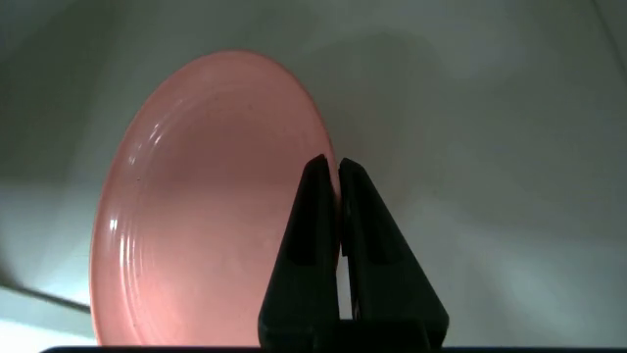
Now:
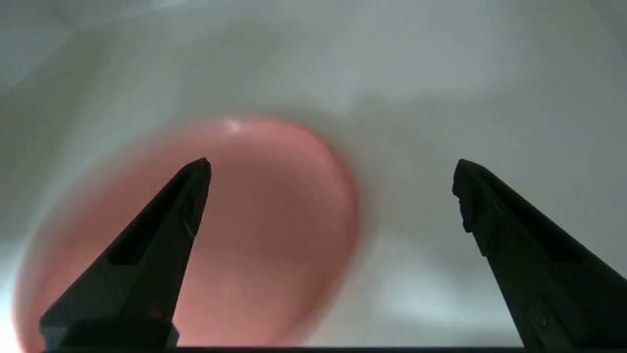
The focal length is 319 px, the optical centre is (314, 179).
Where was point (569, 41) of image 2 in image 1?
[577, 48]
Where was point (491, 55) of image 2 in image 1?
[511, 53]
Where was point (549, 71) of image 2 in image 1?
[558, 72]
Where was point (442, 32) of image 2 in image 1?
[470, 29]
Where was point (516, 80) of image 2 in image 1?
[531, 77]
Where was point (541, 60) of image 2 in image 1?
[552, 62]
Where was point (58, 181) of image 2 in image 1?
[108, 131]
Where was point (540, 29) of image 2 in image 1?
[554, 36]
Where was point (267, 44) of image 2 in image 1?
[307, 21]
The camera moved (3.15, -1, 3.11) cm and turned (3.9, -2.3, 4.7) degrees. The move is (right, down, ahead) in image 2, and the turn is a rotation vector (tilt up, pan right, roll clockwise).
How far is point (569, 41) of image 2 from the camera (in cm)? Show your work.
Same point in image 1: (577, 48)
Lens distortion: small
With the camera's turn undone = (577, 48) rotated by (-3.9, 2.3, -4.7) degrees = (580, 47)
Shift in x = 580 - 569 = 11 px
Pixels from centre = 580 - 314 = 266 px
Depth = (focal length × move right - pixels from centre × move ahead) / shift = (319 × 3.15 - 266 × 3.11) / 11 = (1004.85 - 827.26) / 11 = 177.59 / 11 = 16.1 cm
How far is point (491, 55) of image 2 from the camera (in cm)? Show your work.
Same point in image 1: (511, 53)
Lens distortion: small
With the camera's turn undone = (511, 53) rotated by (-3.9, 2.3, -4.7) degrees = (513, 59)
Shift in x = 513 - 491 = 22 px
Pixels from centre = 513 - 314 = 199 px
Depth = (focal length × move right - pixels from centre × move ahead) / shift = (319 × 3.15 - 199 × 3.11) / 22 = (1004.85 - 618.89) / 22 = 385.96 / 22 = 17.5 cm
